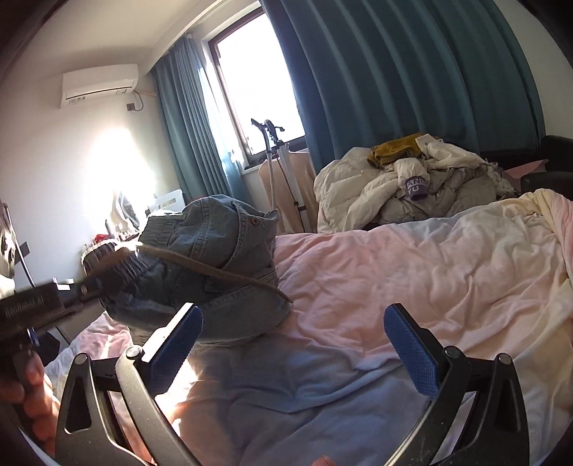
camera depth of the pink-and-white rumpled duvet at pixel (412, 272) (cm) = 29.2
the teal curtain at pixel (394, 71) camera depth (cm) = 88.3
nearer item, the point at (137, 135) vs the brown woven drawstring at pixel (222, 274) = brown woven drawstring at pixel (222, 274)
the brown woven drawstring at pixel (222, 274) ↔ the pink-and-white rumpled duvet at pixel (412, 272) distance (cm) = 26.4
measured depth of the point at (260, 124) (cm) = 117.5
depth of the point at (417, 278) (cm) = 27.7
